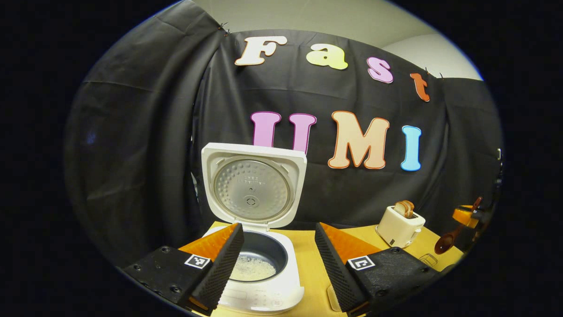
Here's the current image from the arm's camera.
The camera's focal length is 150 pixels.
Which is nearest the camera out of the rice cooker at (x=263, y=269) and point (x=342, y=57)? rice cooker at (x=263, y=269)
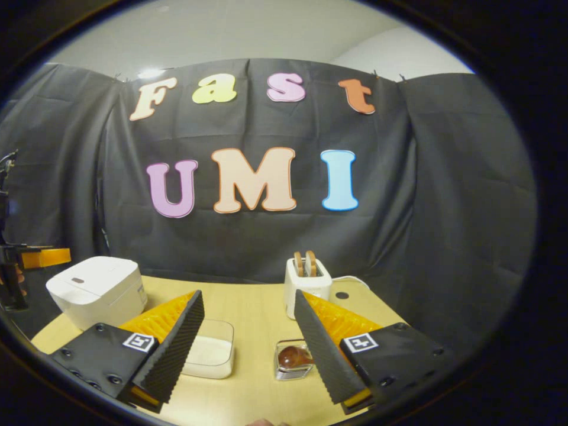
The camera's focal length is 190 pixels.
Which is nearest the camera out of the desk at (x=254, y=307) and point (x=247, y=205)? desk at (x=254, y=307)
